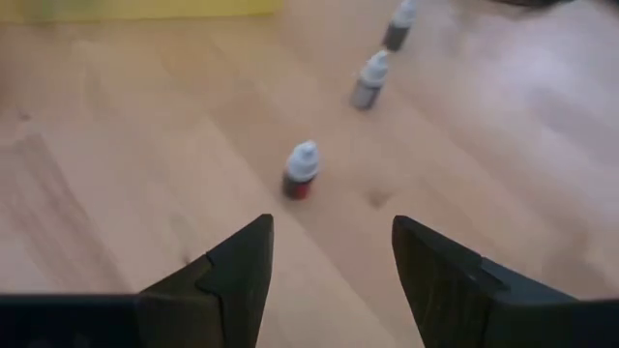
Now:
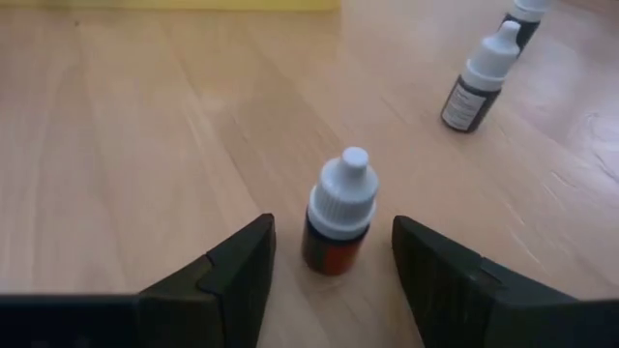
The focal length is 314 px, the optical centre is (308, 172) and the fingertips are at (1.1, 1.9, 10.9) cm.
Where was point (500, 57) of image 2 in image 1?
[380, 70]
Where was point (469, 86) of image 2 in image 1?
[364, 85]
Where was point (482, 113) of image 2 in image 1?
[374, 98]
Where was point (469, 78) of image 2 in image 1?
[364, 81]
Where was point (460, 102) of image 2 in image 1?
[360, 94]
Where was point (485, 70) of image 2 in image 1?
[372, 77]
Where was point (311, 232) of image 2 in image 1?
[289, 179]
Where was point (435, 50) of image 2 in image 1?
[347, 46]
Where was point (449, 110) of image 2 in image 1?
[354, 98]
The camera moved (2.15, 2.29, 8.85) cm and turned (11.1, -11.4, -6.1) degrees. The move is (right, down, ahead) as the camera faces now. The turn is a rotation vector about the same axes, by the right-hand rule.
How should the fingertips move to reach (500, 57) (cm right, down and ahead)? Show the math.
In image 1: (380, 70)
Lens distortion: small
Corrected for the turn = (380, 70) rotated by (-11.1, 11.4, 6.1) degrees = (453, 141)
Parallax in y = 141 - 57 = 84 px
Pixels from centre = 141 - 172 = -31 px
Depth = (focal length × move down - pixels from centre × move ahead) / parallax = (314 × 2.29 - (-31) × 8.85) / 84 = (719.06 - (-274.35)) / 84 = 993.41 / 84 = 11.8 cm
Right of the camera = (x - centre x) × depth / focal length = (500 - 308) × 11.8 / 314 = 7.2 cm
Down from the camera = (y - centre y) × depth / focal length = (57 - 172) × 11.8 / 314 = -4.3 cm
From the fingertips = (right, down, depth) - fingertips = (7.2, -4.3, 11.8) - (1.1, 1.9, 10.9) = (6.1, -6.2, 0.9) cm
Between the fingers? no
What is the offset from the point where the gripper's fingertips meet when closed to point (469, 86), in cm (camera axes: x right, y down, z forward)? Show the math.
In image 1: (364, 85)
Lens distortion: small
Corrected for the turn = (364, 85) rotated by (-11.1, 11.4, 6.1) degrees = (435, 155)
Parallax in y = 155 - 86 = 69 px
Pixels from centre = 155 - 172 = -17 px
Depth = (focal length × move down - pixels from centre × move ahead) / parallax = (314 × 2.29 - (-17) × 8.85) / 69 = (719.06 - (-150.45)) / 69 = 869.51 / 69 = 12.6 cm
Right of the camera = (x - centre x) × depth / focal length = (469 - 308) × 12.6 / 314 = 6.5 cm
Down from the camera = (y - centre y) × depth / focal length = (86 - 172) × 12.6 / 314 = -3.5 cm
From the fingertips = (right, down, depth) - fingertips = (6.5, -3.5, 12.6) - (1.1, 1.9, 10.9) = (5.4, -5.4, 1.7) cm
Between the fingers? no
